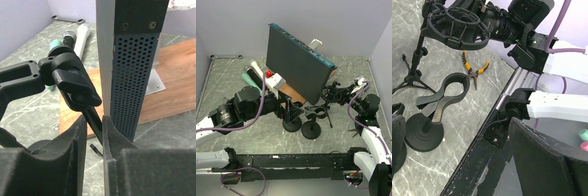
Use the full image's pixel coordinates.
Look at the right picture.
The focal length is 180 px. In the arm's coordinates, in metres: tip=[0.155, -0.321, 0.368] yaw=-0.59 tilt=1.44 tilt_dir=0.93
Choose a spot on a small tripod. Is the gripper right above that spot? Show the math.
Small tripod: pixel (409, 79)
Spot straight below the gripper: (409, 174)
Gap right in the picture ≈ -0.047 m
Gap up in the picture ≈ 0.235 m
Picture right, in the arm's axes = (cos(yaw), sin(yaw)) = (cos(-0.59), sin(-0.59)) = (0.831, -0.556)
Picture up, in the arm's axes = (-sin(yaw), cos(yaw)) = (0.556, 0.831)
Move = gap right * picture right + gap up * picture up = -0.047 * (0.831, -0.556) + 0.235 * (0.556, 0.831) = (0.092, 0.221) m
Target = tip + move = (0.155, -0.321) + (0.092, 0.221) = (0.247, -0.100) m
Length of the move = sqrt(0.092^2 + 0.221^2) = 0.239 m
Lined up (within 0.02 m)? 0.239 >= 0.02, so no
